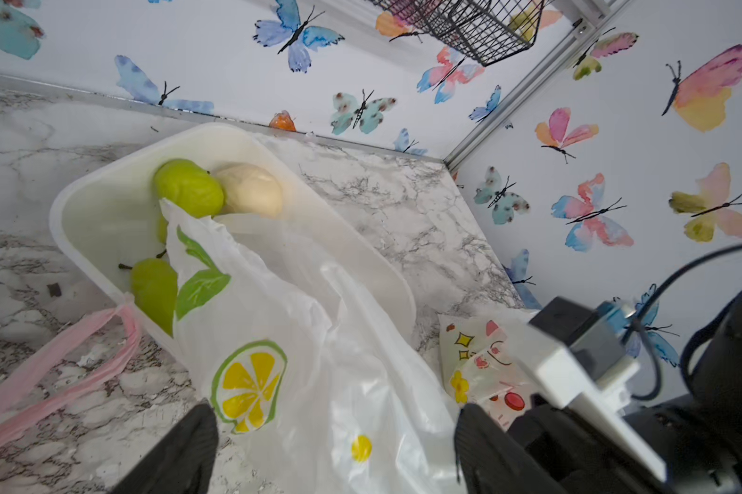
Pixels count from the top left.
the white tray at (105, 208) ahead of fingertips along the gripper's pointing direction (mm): 247
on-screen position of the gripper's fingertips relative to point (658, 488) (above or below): above
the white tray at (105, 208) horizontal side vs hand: left
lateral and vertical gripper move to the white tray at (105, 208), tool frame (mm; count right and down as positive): -237, 37
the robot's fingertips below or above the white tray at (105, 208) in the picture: below
